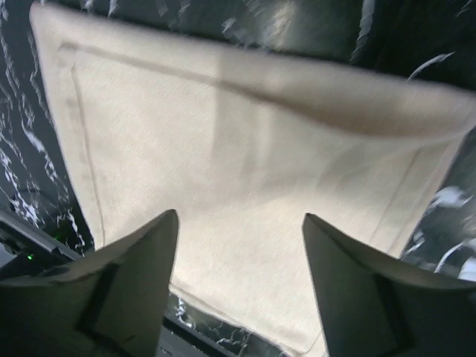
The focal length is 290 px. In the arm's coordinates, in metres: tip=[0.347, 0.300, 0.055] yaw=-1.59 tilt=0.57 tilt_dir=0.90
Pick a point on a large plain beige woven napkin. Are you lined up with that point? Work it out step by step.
Large plain beige woven napkin: pixel (245, 140)
Where the gripper would land: (268, 182)
Offset right in the image: about -0.014 m
Offset up in the image: about 0.025 m
Image right, in the arm's axes = (cos(yaw), sin(yaw)) = (cos(-1.59), sin(-1.59)) = (-0.019, -1.000)
Image up, in the arm's axes = (-sin(yaw), cos(yaw)) = (1.000, -0.019)
Move = offset right * image right + offset up * image up = -0.014 * (-0.019, -1.000) + 0.025 * (1.000, -0.019) = (0.025, 0.014) m
Target = tip + move = (0.347, 0.300) + (0.025, 0.014) = (0.372, 0.314) m
Distance to move = sqrt(0.025^2 + 0.014^2) = 0.029 m
Lined up (within 0.02 m)? 0.029 >= 0.02, so no
